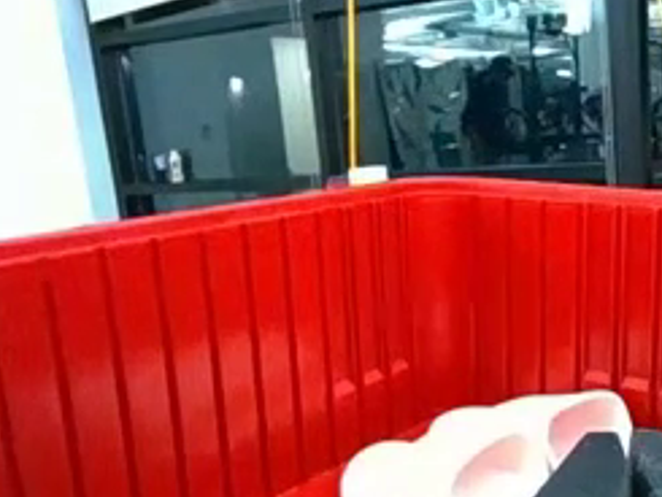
<question>How far away does the bin at (79, 368) sit from the point where this was shot? [centimetres] Leave out the unit.</question>
<answer>51.5</answer>
<question>Say the depth of the spot at (141, 6). [centimetres] Leave out the unit.</question>
<answer>598.8</answer>
<question>Looking at this photo, is the spot at (52, 190) or the spot at (355, 203) farther from where the picture was taken?</question>
<answer>spot at (52, 190)</answer>
<question>Next, the distance between the spot at (198, 411) and the bin at (79, 368). [centimetres] Leave out the unit.</question>
<answer>8.7</answer>
<question>which one closer to camera, the spot at (471, 263) or the spot at (441, 85)?</question>
<answer>spot at (471, 263)</answer>
